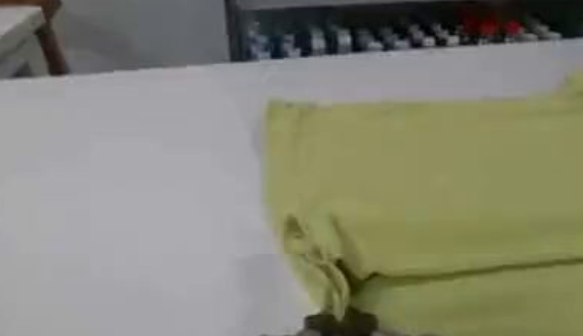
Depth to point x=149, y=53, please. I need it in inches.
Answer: 72.8
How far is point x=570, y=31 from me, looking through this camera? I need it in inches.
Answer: 54.9
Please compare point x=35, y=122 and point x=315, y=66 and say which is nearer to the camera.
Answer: point x=35, y=122
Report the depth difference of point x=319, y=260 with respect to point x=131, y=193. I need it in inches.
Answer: -3.0
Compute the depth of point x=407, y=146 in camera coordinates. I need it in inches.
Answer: 14.8
